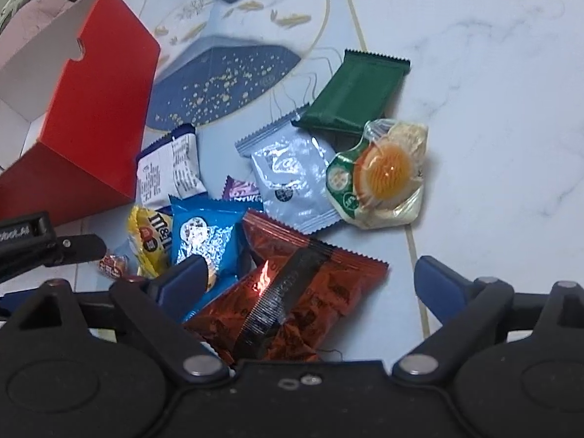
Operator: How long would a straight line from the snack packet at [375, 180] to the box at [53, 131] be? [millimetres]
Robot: 220
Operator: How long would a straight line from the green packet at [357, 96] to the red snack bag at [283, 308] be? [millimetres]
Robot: 145
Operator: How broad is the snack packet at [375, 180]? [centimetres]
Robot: 5.4
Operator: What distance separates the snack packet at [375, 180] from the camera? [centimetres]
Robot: 19.3
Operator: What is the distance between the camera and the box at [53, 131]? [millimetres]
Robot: 211
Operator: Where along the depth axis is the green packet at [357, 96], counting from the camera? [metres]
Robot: 0.237
